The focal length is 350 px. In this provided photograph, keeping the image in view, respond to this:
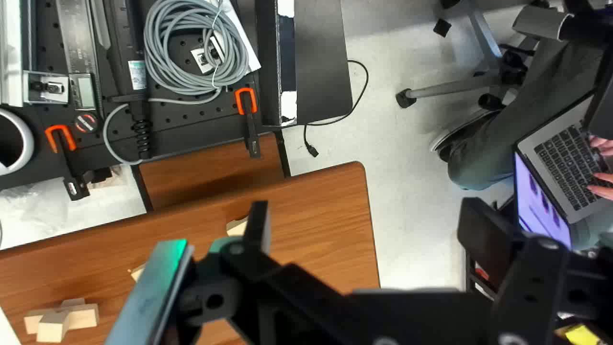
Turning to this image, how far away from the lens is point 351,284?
0.642m

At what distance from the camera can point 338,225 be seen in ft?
1.976

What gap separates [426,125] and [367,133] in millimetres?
252

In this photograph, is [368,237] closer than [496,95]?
Yes

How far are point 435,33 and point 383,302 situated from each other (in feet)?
4.712

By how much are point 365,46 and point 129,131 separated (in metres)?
0.997

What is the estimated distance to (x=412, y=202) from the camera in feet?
4.952

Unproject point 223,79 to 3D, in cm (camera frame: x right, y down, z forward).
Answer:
(-11.9, -13.4, 50.6)

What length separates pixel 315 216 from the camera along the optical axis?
23.16 inches

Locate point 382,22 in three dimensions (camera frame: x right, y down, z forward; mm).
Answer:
(276, -546, 1278)

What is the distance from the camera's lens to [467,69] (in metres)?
1.393

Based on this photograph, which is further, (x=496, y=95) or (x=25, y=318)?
(x=496, y=95)

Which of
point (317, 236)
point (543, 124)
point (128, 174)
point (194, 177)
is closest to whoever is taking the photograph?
point (317, 236)

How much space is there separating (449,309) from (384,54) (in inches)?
52.55

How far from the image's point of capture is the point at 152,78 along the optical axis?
48.7cm

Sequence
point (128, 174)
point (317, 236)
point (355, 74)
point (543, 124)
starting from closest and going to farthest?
point (317, 236) < point (543, 124) < point (128, 174) < point (355, 74)

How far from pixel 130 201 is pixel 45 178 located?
2.392 ft

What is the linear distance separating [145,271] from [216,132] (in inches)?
17.97

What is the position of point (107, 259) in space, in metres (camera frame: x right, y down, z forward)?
(-0.303, 0.132, 0.535)

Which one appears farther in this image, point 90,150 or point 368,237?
point 368,237

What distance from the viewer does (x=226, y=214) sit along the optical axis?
555 millimetres

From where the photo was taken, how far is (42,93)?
0.467 metres

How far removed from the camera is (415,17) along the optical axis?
129.9cm
